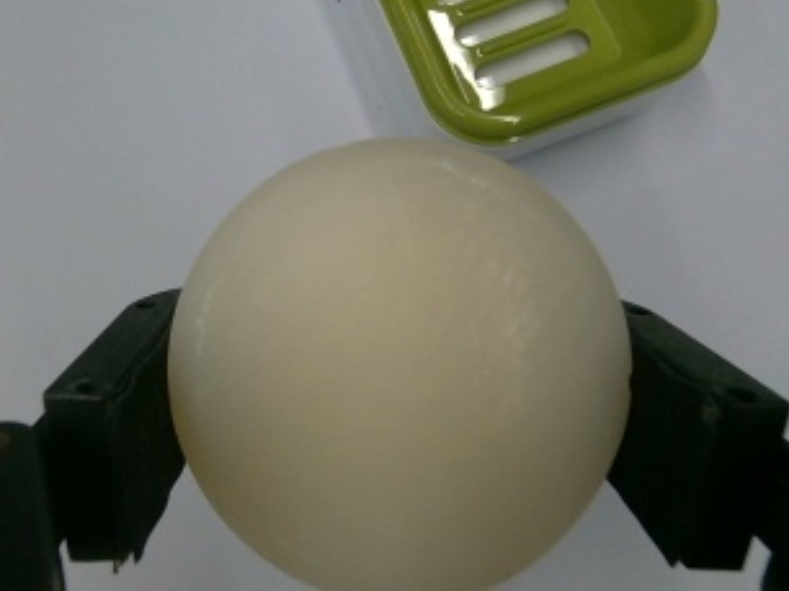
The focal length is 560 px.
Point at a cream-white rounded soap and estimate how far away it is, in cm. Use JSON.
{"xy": [400, 354], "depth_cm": 7.0}
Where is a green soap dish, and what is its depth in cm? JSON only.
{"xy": [535, 47], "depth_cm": 19.7}
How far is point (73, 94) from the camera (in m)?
0.213
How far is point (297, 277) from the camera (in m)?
0.072
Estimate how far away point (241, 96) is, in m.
0.210
